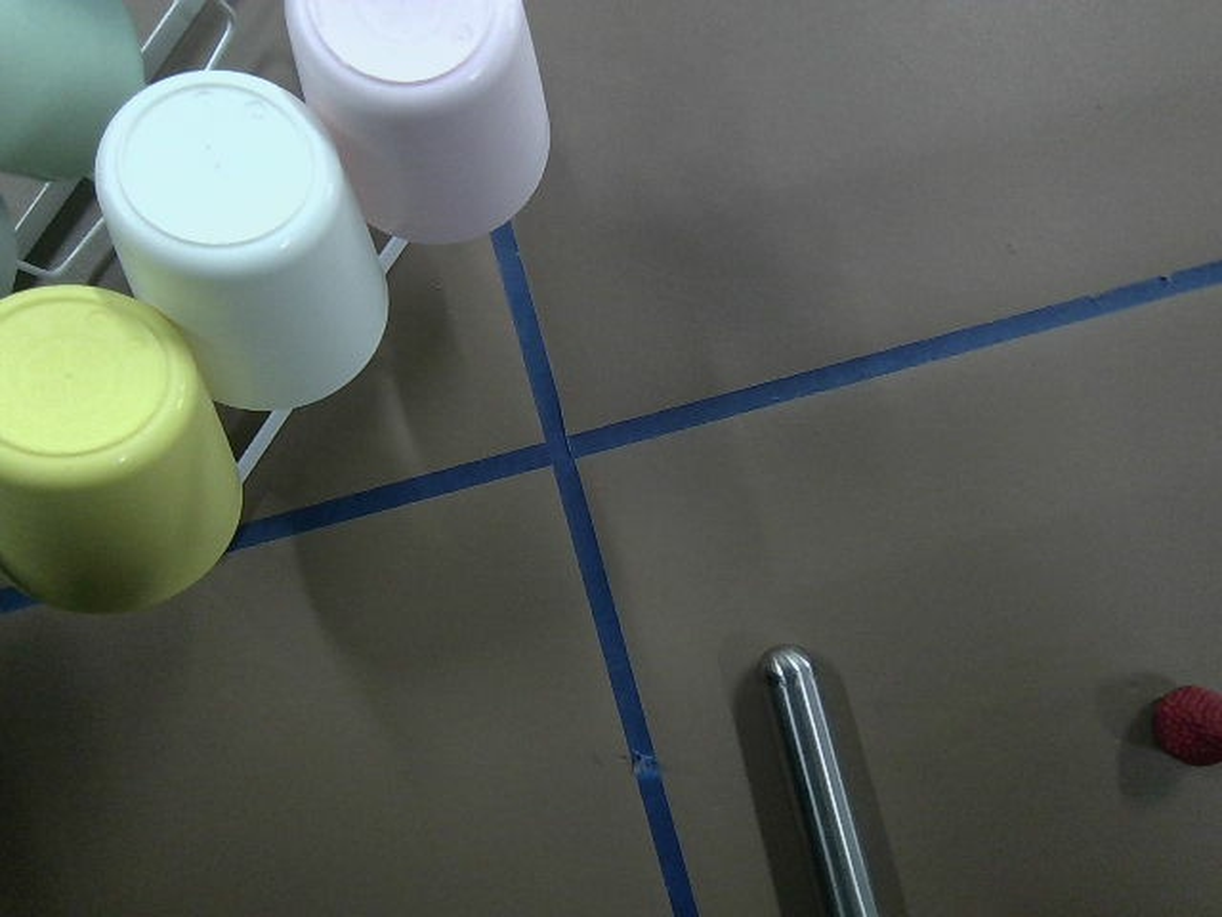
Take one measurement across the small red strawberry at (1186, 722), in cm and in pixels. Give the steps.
Actual span ≈ 3.0 cm
Opposite edges: (1186, 686), (1186, 763)
Span in the image = 763 - 686 = 77 px
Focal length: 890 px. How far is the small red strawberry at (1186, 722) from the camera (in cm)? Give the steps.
Distance = focal length * actual span / span in the image = 890 * 3.0 / 77 = 34.7 cm
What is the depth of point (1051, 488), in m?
0.370
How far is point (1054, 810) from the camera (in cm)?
36.8
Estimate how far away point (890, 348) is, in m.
0.370
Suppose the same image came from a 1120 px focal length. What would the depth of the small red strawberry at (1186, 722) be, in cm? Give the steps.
Distance = focal length * actual span / span in the image = 1120 * 3.0 / 77 = 43.6 cm
